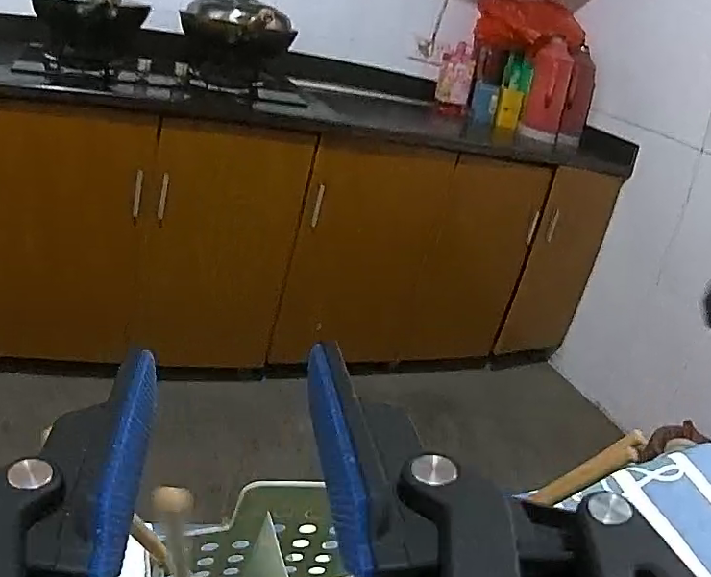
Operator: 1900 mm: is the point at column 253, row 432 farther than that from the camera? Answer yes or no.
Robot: no
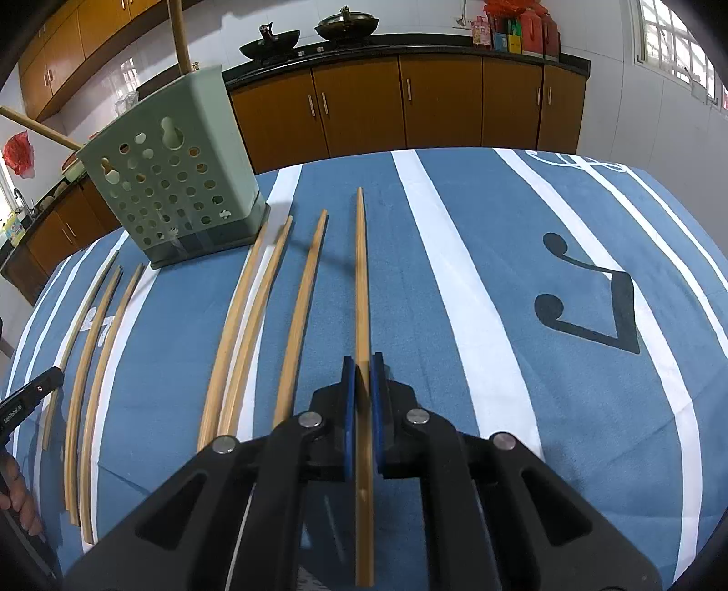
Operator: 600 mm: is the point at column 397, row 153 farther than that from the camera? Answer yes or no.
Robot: no
